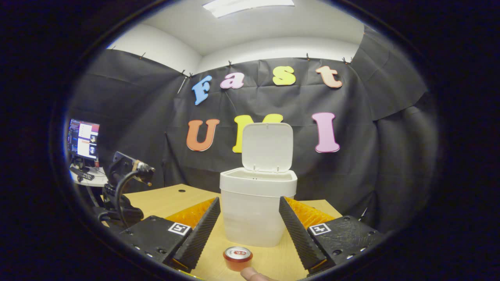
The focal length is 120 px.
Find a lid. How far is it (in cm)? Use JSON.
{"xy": [268, 137], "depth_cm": 45.5}
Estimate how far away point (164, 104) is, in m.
0.957
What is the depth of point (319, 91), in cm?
74.8
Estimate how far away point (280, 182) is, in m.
0.259
